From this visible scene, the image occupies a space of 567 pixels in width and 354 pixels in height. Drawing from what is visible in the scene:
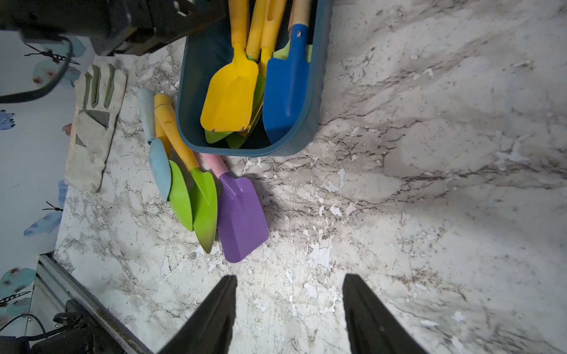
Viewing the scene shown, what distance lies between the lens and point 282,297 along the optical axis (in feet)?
0.73

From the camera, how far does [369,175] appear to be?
19.6 cm

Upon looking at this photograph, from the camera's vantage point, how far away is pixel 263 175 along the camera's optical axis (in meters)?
0.25

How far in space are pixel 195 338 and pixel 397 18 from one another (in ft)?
0.91

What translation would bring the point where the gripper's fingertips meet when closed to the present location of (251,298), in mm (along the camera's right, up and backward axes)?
(-40, -86, -143)

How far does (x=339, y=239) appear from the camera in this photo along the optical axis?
202 mm

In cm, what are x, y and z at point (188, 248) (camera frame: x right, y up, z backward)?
(-13.9, -9.9, -29.0)

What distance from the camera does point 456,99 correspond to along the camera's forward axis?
173 mm

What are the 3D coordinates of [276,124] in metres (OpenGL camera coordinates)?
(-0.009, 0.053, -0.220)

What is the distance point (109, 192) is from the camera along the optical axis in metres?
0.40

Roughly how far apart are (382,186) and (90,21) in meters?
0.25

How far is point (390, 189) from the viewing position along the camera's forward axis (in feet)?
0.61

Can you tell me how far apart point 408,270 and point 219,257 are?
21.6 cm

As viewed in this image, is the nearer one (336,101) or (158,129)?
(336,101)

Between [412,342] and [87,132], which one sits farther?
[87,132]

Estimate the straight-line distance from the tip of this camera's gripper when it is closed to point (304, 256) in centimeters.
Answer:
12.6

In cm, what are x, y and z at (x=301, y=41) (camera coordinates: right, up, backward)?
(1.7, 13.0, -20.6)

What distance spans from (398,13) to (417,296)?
251 millimetres

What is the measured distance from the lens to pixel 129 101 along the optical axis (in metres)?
0.40

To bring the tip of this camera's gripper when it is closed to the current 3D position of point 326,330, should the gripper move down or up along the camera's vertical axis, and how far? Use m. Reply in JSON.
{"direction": "down", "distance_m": 0.094}

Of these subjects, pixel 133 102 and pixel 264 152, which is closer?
pixel 264 152

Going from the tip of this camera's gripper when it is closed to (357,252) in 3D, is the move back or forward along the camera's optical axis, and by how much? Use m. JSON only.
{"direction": "forward", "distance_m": 0.099}

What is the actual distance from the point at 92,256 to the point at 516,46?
0.68m

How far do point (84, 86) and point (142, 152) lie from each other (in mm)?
244

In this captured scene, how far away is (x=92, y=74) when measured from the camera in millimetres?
425

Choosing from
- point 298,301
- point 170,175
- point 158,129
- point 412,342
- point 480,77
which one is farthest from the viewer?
point 158,129

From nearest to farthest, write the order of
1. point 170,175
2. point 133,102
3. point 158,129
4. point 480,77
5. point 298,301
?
point 480,77 < point 298,301 < point 170,175 < point 158,129 < point 133,102
